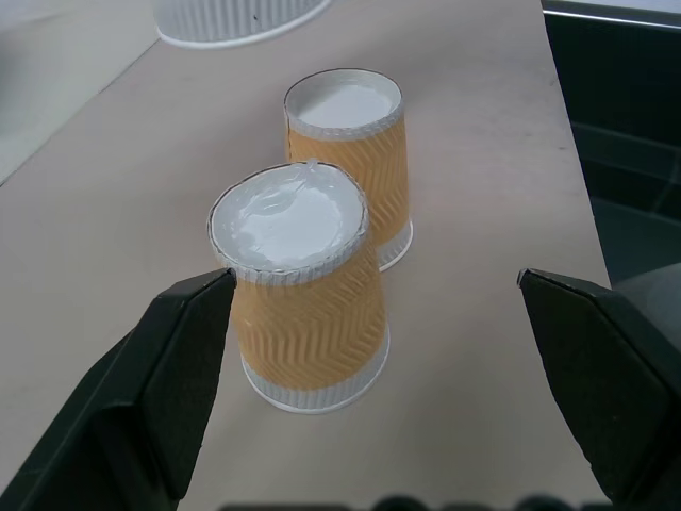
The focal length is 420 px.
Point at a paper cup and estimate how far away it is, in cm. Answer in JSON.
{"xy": [289, 228], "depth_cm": 13.2}
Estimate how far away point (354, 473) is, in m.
0.157
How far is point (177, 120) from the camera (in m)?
0.327
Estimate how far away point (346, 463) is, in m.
0.160
